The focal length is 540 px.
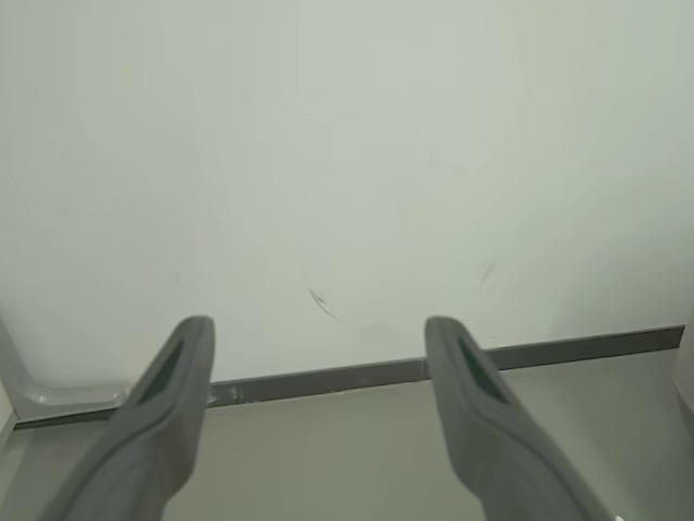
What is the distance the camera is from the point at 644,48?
717 millimetres

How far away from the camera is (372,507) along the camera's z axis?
680mm

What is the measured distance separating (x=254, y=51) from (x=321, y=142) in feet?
0.461

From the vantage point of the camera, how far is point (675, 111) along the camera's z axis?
30.04 inches

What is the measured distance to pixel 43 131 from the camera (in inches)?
26.65

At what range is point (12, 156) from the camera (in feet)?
2.241

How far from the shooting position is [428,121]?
0.731 metres

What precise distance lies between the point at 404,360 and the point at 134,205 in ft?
1.615

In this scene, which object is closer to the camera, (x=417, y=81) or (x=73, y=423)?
(x=417, y=81)

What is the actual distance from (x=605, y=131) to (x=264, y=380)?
0.642 metres

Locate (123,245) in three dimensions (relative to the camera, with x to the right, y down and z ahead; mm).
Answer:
(-321, -22, 749)

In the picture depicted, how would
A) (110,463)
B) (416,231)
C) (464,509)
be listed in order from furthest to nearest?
(416,231) → (464,509) → (110,463)

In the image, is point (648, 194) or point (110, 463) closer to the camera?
point (110, 463)

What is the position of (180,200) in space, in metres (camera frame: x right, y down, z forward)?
(-0.233, -0.084, 0.734)

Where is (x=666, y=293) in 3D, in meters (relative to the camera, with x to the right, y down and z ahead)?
(0.542, 0.056, 0.898)

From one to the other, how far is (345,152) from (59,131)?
37.6 cm

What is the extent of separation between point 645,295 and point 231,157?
71.2 cm

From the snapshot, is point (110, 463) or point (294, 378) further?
point (294, 378)

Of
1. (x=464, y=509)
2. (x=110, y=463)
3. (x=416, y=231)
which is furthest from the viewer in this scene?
(x=416, y=231)

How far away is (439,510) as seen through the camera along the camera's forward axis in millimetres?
671

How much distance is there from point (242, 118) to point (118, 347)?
409mm

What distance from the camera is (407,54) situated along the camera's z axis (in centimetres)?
69.1

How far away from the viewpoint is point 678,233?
33.47 inches
